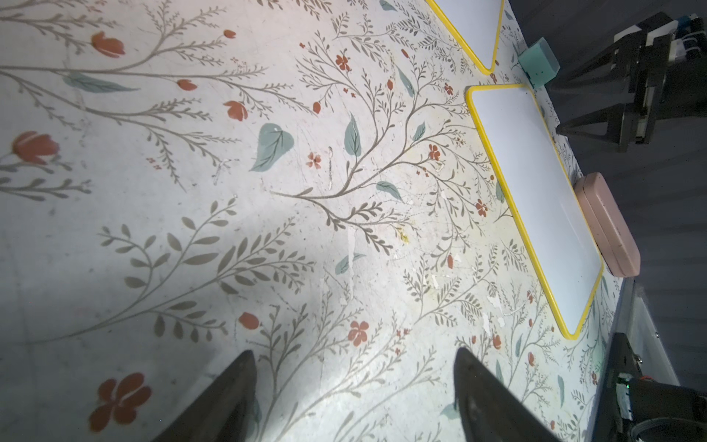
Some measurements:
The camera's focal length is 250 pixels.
> Which way should the wrist camera pan, right or left, to bring the whiteboard at (568, 263) to the middle of the image?
Right
> Does the right half of the photo contain more or less of the whiteboard at (568, 263) than the left half?
More
